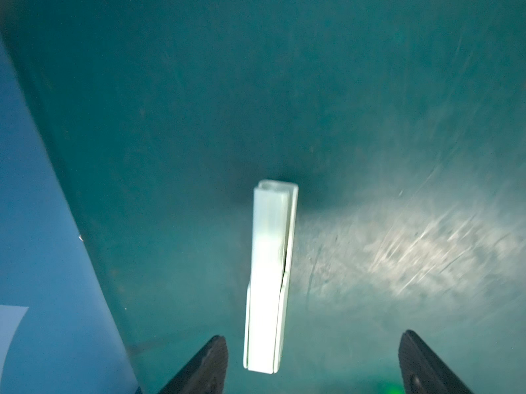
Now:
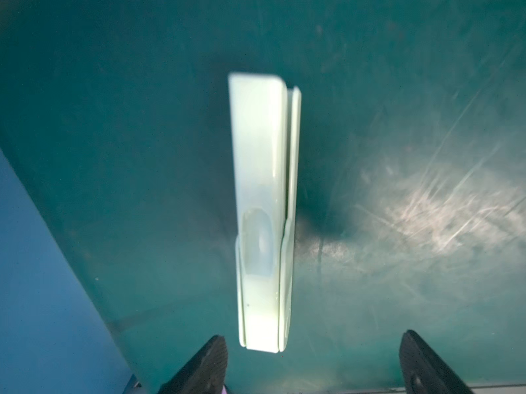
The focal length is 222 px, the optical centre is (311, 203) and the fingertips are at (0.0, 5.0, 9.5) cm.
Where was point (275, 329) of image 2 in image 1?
[272, 355]
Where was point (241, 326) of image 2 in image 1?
[245, 351]
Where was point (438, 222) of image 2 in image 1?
[394, 275]
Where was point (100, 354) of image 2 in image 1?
[116, 372]
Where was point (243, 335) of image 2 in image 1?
[246, 358]
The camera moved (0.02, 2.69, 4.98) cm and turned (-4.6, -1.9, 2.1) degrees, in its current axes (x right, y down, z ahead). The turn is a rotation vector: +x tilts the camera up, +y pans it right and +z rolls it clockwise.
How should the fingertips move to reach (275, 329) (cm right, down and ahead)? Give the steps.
In image 1: (272, 355)
Lens distortion: small
Without the rotation = (272, 355) rotated by (4.6, 1.9, -2.1) degrees = (286, 331)
Shift in x = 286 - 275 = 11 px
Pixels from centre = 286 - 311 = -25 px
Depth = (focal length * move right - pixels from centre * move ahead) / shift = (222 * 0.02 - (-25) * 4.98) / 11 = (4.44 - (-124.5)) / 11 = 128.94 / 11 = 11.7 cm
Right of the camera: about -1.9 cm
Down from the camera: about 6.2 cm
From the fingertips = (right, down, depth) - fingertips = (-1.9, 6.2, 11.7) - (0.0, 5.0, 9.5) = (-1.9, 1.2, 2.2) cm
Would the fingertips close on that exact spot? no
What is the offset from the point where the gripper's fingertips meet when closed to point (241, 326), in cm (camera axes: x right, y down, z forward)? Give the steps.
In image 1: (245, 351)
Lens distortion: small
Without the rotation = (245, 351) rotated by (4.6, 1.9, -2.1) degrees = (261, 327)
Shift in x = 261 - 241 = 20 px
Pixels from centre = 261 - 311 = -50 px
Depth = (focal length * move right - pixels from centre * move ahead) / shift = (222 * 0.02 - (-50) * 4.98) / 20 = (4.44 - (-249)) / 20 = 253.44 / 20 = 12.7 cm
Right of the camera: about -4.0 cm
Down from the camera: about 6.6 cm
From the fingertips = (right, down, depth) - fingertips = (-4.0, 6.6, 12.7) - (0.0, 5.0, 9.5) = (-4.0, 1.6, 3.2) cm
Would the fingertips close on that exact spot? no
